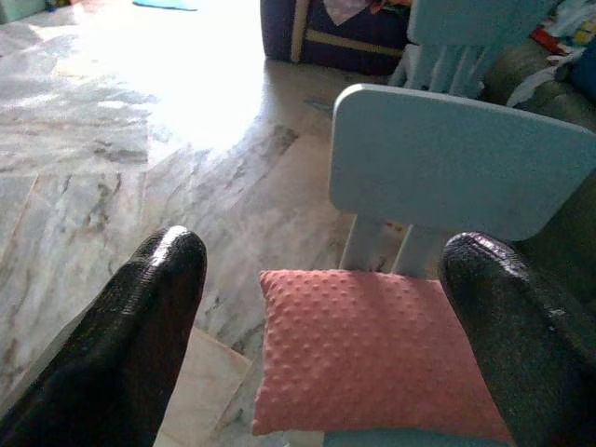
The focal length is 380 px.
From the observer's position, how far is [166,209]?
1.113 metres

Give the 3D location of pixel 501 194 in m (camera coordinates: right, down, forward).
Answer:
(0.279, -0.042, 0.538)

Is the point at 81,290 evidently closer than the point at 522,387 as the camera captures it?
No

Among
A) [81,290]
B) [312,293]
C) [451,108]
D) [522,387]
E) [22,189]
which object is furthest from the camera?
[22,189]

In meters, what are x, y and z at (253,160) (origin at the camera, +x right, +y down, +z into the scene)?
(-0.172, -0.219, 1.326)

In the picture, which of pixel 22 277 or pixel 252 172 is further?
pixel 252 172

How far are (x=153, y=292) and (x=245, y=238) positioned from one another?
40.36 inches

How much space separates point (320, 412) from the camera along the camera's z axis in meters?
0.497

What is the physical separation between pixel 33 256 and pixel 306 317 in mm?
784

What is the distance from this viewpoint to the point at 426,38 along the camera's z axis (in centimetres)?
108.2

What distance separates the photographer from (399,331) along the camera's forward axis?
0.542 m

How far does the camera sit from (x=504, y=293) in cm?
7.7

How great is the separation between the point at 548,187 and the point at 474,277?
1.753 ft

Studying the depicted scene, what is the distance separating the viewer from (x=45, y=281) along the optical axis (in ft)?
2.980

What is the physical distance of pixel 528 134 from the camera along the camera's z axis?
1.607ft

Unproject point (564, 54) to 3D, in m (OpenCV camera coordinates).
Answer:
(0.815, -0.529, 1.193)

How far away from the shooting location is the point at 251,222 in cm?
113.3

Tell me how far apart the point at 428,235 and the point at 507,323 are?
544 millimetres

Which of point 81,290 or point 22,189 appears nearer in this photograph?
point 81,290

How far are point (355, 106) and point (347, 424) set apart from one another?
16.18 inches

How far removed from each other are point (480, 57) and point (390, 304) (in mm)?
1109

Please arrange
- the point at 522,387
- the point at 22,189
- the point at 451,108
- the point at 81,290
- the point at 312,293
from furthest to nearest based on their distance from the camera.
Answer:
the point at 22,189 → the point at 81,290 → the point at 312,293 → the point at 451,108 → the point at 522,387

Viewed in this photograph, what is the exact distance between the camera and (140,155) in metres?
1.256
